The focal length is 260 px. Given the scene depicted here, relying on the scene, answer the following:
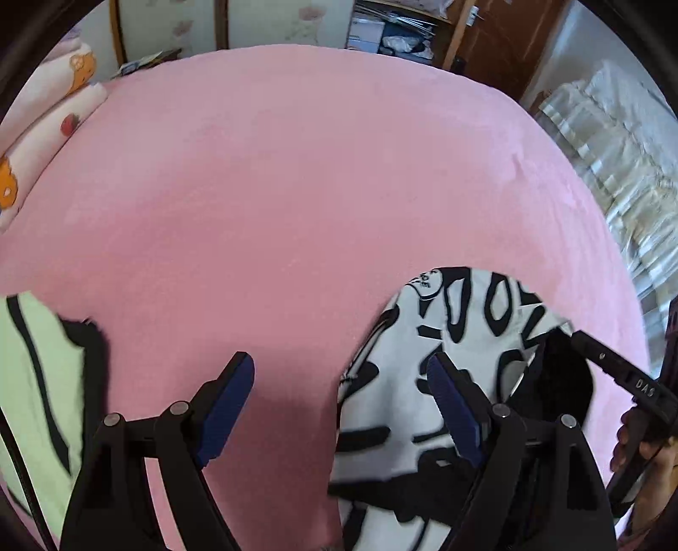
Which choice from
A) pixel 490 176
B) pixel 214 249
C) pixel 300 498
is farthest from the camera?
pixel 490 176

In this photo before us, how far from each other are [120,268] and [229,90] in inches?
17.60

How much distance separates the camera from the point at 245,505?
14.5 centimetres

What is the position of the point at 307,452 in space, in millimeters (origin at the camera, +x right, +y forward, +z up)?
(-23, 172, -124)

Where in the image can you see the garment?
[423, 368]

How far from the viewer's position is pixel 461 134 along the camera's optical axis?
15.94 inches

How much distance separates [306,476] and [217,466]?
0.236 ft

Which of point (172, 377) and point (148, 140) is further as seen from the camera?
point (148, 140)

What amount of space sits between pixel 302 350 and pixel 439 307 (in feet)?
0.400

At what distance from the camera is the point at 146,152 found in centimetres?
30.4

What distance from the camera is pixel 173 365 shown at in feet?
0.613

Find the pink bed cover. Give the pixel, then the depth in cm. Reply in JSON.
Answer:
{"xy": [296, 190], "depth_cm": 28.2}

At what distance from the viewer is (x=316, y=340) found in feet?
0.697

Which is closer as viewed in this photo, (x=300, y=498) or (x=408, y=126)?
(x=300, y=498)

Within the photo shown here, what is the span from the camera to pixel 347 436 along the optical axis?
0.520 ft

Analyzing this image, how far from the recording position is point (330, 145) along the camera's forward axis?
0.328 metres

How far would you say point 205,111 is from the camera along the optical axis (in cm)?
36.2

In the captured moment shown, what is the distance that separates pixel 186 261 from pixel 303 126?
0.269 m

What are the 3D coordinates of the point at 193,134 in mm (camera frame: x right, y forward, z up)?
(-238, 326, 253)
